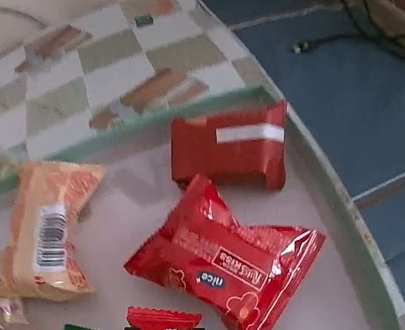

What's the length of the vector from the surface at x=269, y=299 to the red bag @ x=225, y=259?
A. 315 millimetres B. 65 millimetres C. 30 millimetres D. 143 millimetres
C
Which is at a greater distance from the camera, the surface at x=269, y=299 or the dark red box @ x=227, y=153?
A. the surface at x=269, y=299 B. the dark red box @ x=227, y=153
B
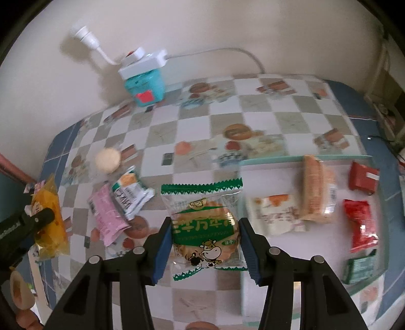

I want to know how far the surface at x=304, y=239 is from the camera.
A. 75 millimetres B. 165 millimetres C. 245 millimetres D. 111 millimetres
B
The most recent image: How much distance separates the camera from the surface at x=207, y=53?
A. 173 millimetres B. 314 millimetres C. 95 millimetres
B
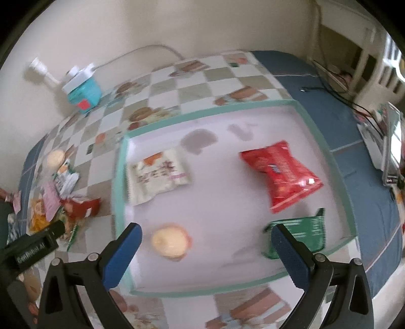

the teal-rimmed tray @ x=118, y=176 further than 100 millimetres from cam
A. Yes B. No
A
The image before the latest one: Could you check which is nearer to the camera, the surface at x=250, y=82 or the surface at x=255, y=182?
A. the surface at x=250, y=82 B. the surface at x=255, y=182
B
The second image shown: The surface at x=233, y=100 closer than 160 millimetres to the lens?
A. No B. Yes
A
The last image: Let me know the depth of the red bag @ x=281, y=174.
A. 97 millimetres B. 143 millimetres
B
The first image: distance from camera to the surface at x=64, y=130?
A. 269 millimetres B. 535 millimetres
A
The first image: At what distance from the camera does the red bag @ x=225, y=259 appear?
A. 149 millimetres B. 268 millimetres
A
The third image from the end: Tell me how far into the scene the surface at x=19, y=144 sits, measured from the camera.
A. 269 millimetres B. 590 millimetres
A
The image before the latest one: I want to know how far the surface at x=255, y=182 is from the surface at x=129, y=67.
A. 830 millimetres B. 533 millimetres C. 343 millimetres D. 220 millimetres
C
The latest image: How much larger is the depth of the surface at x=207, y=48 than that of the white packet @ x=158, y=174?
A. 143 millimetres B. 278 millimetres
A
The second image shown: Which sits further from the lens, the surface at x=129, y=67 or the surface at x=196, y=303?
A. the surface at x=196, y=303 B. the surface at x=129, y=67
B
